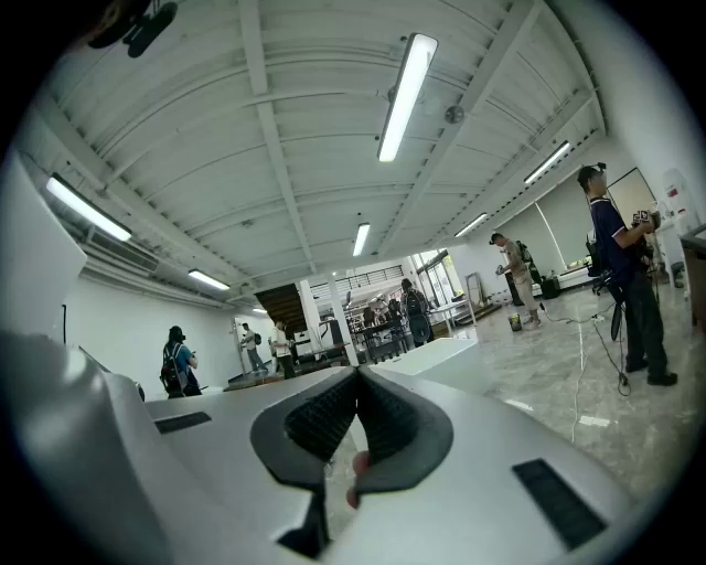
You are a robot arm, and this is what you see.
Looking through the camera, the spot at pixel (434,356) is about 1.549 m away.
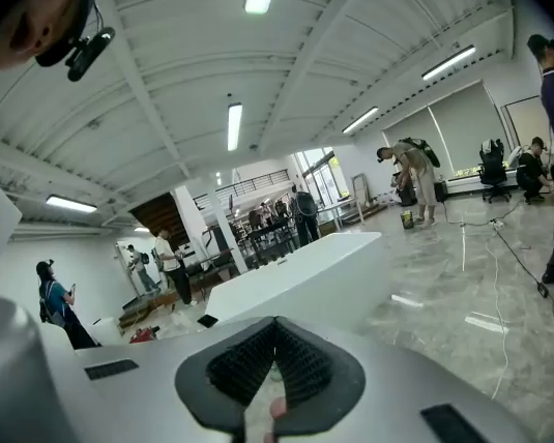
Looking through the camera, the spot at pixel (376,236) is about 1.133 m away.
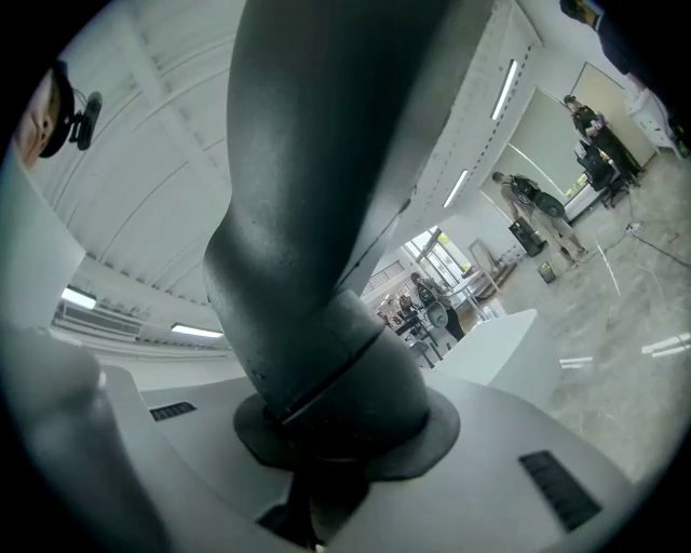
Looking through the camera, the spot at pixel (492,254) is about 4.264 m away.
